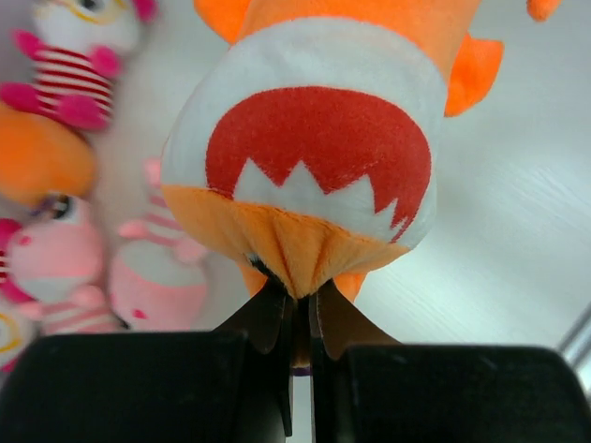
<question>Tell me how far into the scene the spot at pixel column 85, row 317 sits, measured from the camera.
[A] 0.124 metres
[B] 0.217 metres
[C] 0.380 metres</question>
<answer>C</answer>
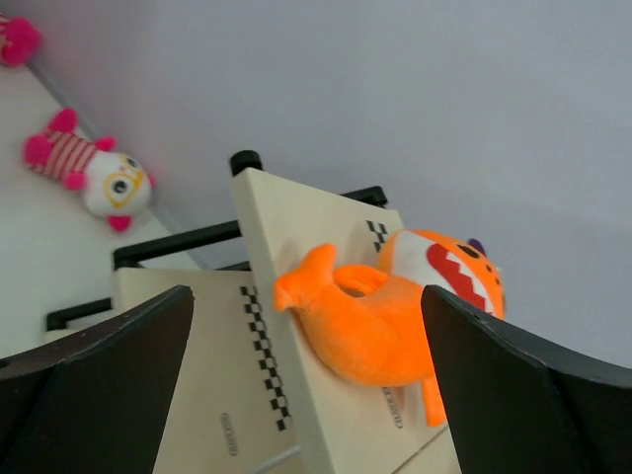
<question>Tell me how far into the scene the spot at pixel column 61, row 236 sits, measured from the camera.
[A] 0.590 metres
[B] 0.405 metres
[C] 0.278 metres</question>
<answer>A</answer>
